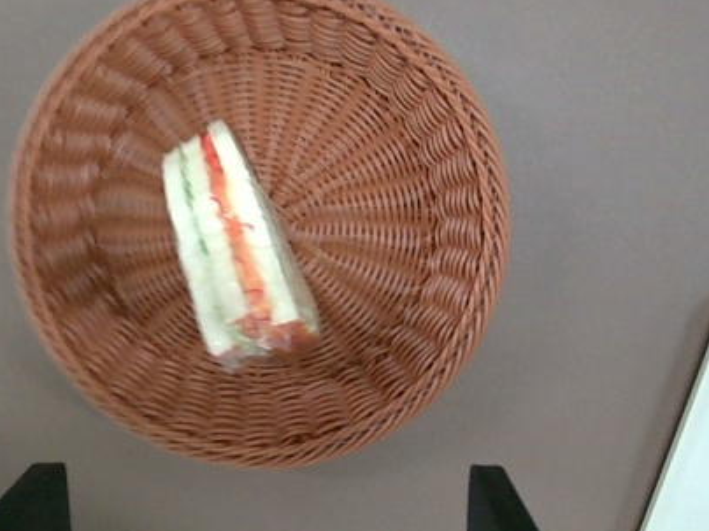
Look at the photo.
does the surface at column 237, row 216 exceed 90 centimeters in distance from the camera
No.
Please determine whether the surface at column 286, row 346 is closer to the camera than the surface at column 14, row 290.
Yes.
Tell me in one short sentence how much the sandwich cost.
I can't tell the sandwich's price from the photo.
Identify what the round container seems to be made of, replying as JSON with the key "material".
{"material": "woven wicker or a wicker-like material"}
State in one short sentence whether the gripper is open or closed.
The gripper is open, with its two dark fingers spread wide apart.
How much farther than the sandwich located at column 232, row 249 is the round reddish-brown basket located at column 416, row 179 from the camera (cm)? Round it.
by 9 centimeters
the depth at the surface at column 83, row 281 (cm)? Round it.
It's roughly 42 centimeters from the lens.
